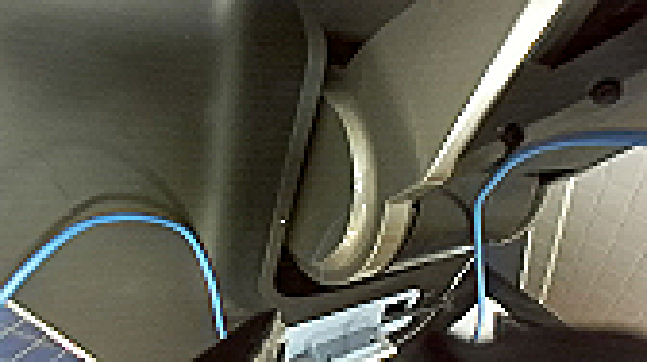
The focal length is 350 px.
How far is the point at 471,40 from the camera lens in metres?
0.131

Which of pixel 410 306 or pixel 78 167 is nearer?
pixel 78 167

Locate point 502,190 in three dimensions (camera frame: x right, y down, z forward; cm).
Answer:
(11.1, 0.0, 20.8)

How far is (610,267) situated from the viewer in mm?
1299

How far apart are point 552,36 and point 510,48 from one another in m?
0.022

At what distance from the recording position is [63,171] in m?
0.173

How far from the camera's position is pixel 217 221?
224mm

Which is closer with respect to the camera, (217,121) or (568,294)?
(217,121)

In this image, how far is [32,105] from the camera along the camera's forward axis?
0.158 metres

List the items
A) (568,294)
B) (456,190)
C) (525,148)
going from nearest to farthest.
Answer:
(525,148), (456,190), (568,294)

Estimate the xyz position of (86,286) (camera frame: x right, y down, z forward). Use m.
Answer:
(-0.133, 0.055, 0.197)

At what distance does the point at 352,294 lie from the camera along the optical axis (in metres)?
0.329

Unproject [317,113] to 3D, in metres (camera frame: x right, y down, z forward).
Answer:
(-0.001, -0.043, 0.191)

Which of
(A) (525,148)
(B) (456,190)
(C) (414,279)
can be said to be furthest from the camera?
(C) (414,279)

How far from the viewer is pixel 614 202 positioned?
1169 millimetres

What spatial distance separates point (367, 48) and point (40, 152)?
0.166m

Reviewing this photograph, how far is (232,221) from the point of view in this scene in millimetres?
224

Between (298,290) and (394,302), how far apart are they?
156mm

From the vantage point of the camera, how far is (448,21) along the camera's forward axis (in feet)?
0.453

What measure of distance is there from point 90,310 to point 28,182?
0.083 metres

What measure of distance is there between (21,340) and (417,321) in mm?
680

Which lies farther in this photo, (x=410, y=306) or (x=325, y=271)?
(x=410, y=306)

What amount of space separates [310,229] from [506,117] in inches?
4.68
